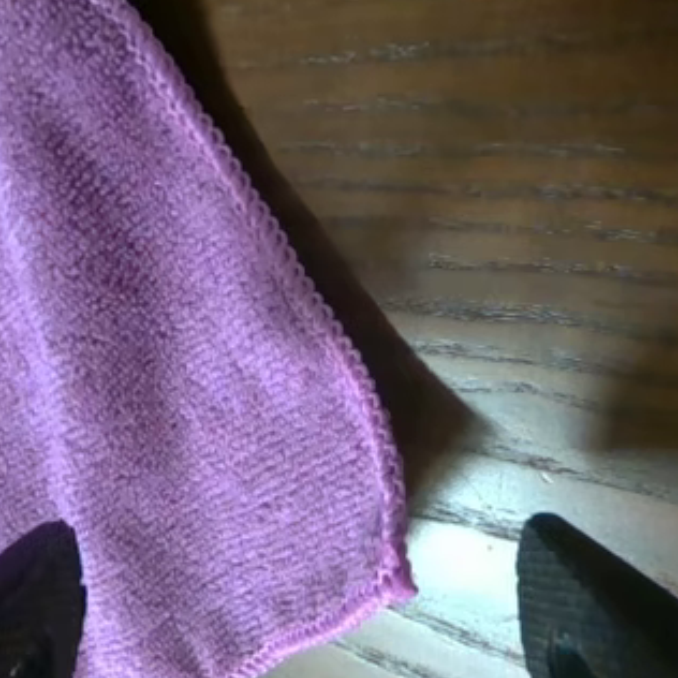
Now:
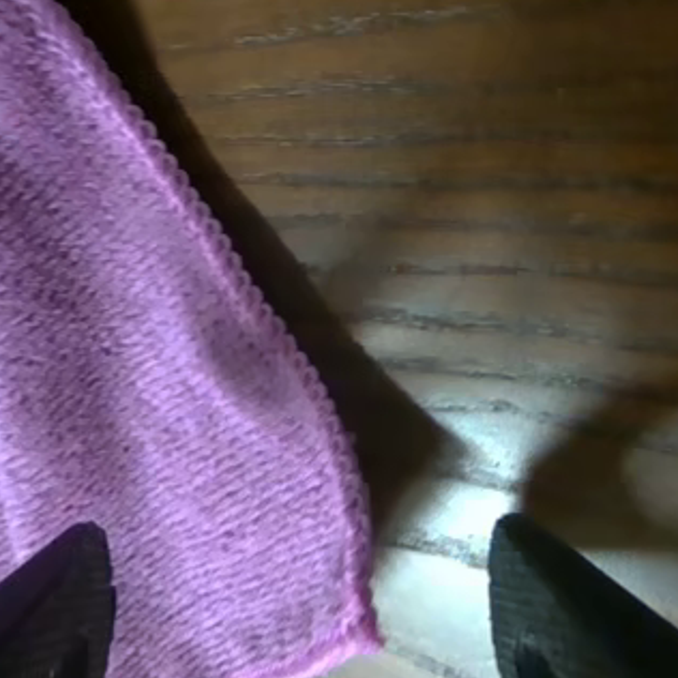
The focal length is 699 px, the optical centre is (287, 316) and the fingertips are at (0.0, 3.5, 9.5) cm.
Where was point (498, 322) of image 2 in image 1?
[522, 314]
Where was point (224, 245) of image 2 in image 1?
[281, 240]
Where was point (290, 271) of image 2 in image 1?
[337, 265]
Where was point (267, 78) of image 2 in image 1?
[325, 94]
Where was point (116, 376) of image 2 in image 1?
[169, 358]
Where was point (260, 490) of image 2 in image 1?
[298, 464]
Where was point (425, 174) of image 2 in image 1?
[464, 183]
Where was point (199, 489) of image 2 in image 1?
[240, 464]
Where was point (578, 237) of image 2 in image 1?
[596, 240]
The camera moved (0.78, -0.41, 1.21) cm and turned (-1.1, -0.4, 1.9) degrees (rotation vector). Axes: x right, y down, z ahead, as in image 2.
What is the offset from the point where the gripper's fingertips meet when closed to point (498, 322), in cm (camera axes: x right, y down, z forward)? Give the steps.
Match in image 1: (522, 314)
Lens distortion: small
With the camera's turn undone = (522, 314) rotated by (1.1, 0.4, -1.9) degrees = (527, 293)
Shift in x = 527 - 498 = 29 px
Pixels from centre = 527 - 287 = 240 px
Depth = (focal length * move right - pixels from centre * move ahead) / shift = (699 * 0.78 - 240 * 1.21) / 29 = (545.22 - 290.4) / 29 = 254.82 / 29 = 8.8 cm
Right of the camera = (x - centre x) * depth / focal length = (498 - 287) * 8.8 / 699 = 2.7 cm
Down from the camera = (y - centre y) * depth / focal length = (322 - 316) * 8.8 / 699 = 0.1 cm
Offset = (right, down, depth) - fingertips = (2.7, 0.1, 8.8) - (0.0, 3.5, 9.5) = (2.7, -3.4, -0.7) cm
Between the fingers? no
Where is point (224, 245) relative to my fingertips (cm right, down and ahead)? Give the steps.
Match in image 1: (281, 240)
Lens distortion: small
With the camera's turn undone = (281, 240) rotated by (1.1, 0.4, -1.9) degrees = (283, 227)
Shift in x = 283 - 224 = 59 px
Pixels from centre = 283 - 287 = -4 px
Depth = (focal length * move right - pixels from centre * move ahead) / shift = (699 * 0.78 - (-4) * 1.21) / 59 = (545.22 - (-4.84)) / 59 = 550.06 / 59 = 9.3 cm
Right of the camera = (x - centre x) * depth / focal length = (224 - 287) * 9.3 / 699 = -0.8 cm
Down from the camera = (y - centre y) * depth / focal length = (245 - 316) * 9.3 / 699 = -0.9 cm
Offset = (right, down, depth) - fingertips = (-0.8, -0.9, 9.3) - (0.0, 3.5, 9.5) = (-0.8, -4.4, -0.2) cm
Between the fingers? no
